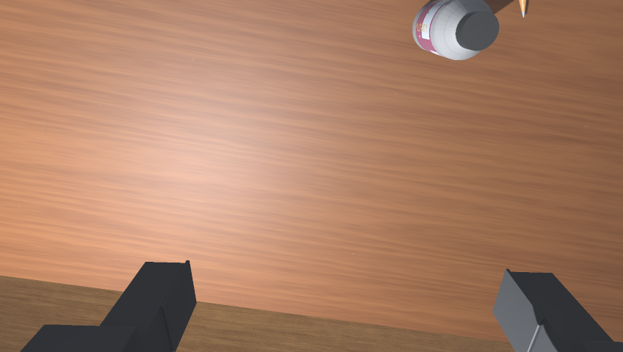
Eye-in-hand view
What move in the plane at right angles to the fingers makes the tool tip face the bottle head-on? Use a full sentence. For the TCP to aim directly at the bottle, the required in-plane correction is 10.6 cm right and 7.4 cm up.
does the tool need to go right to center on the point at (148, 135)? no
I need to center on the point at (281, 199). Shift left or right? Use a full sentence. Aligning the TCP with the point at (281, 199) requires a shift to the left.
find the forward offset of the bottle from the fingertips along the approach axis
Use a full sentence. In the gripper's forward direction, the gap from the tips to the bottle measures 23.1 cm.
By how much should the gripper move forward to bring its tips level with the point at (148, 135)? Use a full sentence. Projected onto the approach axis, the distance from the fingertips to the point at (148, 135) comes to 32.7 cm.
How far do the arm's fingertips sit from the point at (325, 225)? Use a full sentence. The distance separating the point at (325, 225) from the fingertips is 38.2 cm.
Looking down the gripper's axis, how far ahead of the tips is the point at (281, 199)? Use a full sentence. Looking down the gripper's axis, the fingertips are behind the point at (281, 199) by 33.0 cm.
